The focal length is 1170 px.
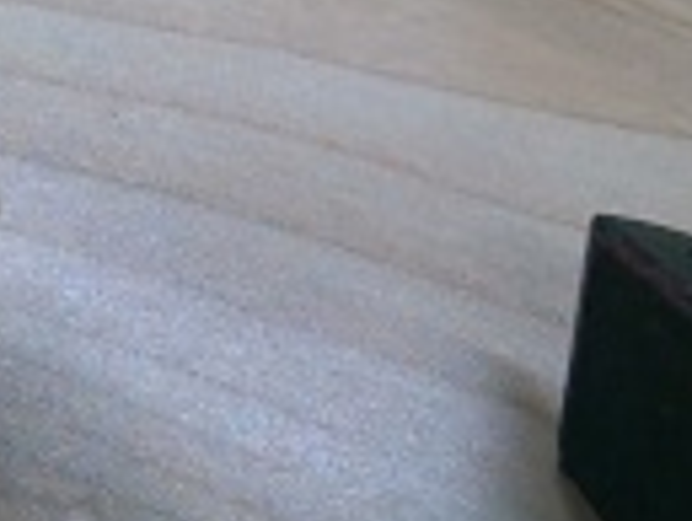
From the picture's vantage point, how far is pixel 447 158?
5.11 inches

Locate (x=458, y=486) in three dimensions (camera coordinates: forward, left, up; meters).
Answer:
(0.111, -0.010, -0.021)

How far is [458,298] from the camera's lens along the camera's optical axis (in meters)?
0.12

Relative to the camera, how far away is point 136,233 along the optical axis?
0.12m

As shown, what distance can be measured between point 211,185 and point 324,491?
0.04 meters

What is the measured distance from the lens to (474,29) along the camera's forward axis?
5.48 inches

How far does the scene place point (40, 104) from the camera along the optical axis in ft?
0.41

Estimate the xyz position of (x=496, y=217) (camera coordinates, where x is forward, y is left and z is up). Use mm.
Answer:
(127, -15, 5)

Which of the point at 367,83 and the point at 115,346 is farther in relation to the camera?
the point at 367,83

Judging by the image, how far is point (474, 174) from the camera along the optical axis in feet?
0.42

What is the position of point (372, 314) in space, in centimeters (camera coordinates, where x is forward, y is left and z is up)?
(11.9, -0.2, -0.5)

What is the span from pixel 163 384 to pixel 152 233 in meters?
0.02

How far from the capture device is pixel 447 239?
125mm

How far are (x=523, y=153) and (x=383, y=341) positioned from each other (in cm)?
2.9

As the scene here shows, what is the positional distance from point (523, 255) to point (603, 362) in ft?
0.10

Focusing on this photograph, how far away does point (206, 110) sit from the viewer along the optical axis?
129 millimetres

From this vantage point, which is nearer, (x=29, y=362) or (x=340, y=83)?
(x=29, y=362)

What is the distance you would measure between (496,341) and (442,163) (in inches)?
0.84

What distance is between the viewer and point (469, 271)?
0.404 feet

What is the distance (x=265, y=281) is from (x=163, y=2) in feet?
0.13
